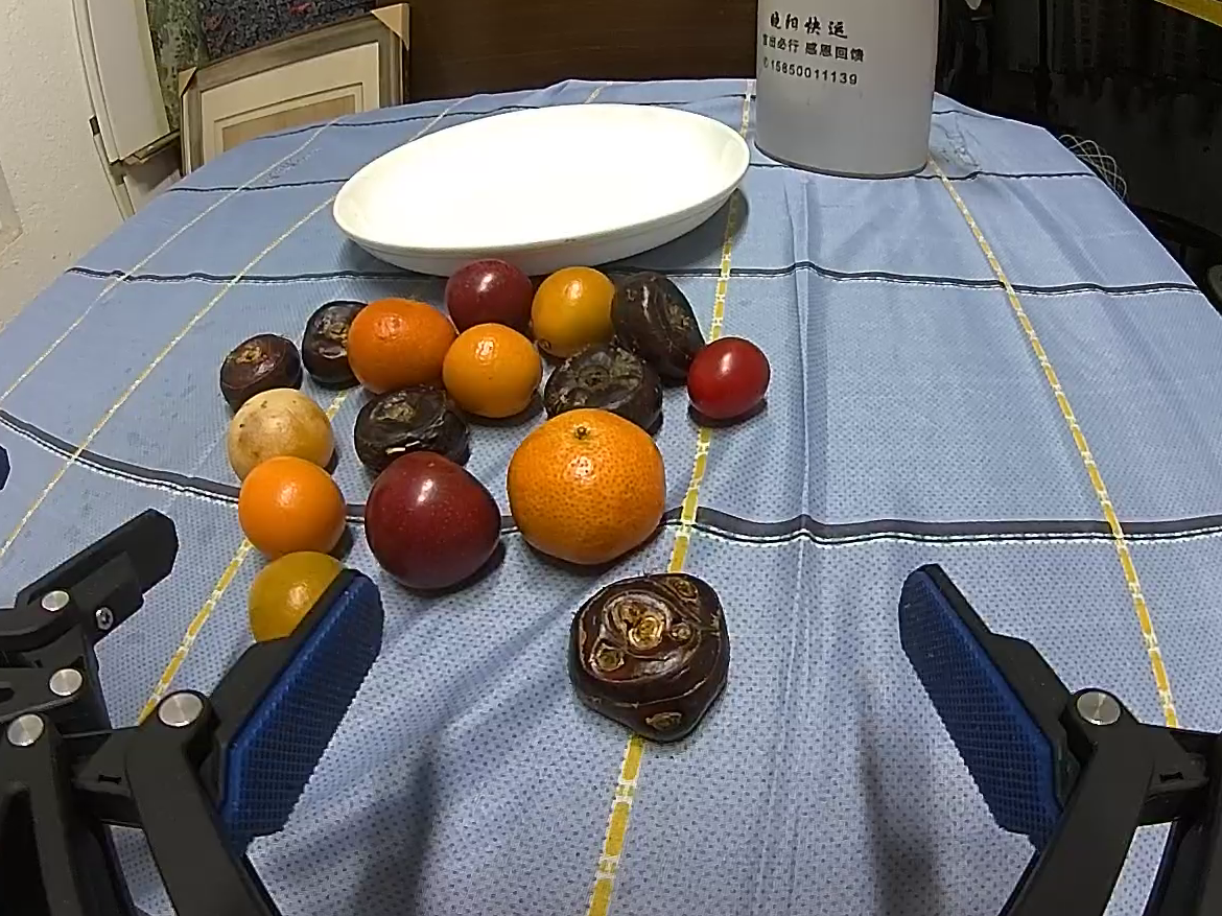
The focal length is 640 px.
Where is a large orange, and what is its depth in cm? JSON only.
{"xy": [584, 479], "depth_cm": 17.2}
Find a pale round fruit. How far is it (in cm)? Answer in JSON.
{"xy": [282, 422], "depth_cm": 20.6}
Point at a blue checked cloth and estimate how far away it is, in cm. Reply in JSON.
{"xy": [816, 866], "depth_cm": 11.5}
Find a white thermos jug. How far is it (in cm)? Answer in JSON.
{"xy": [845, 45], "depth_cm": 37.1}
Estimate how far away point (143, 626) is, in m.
0.167
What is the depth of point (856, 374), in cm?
25.4
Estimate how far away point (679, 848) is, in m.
0.123
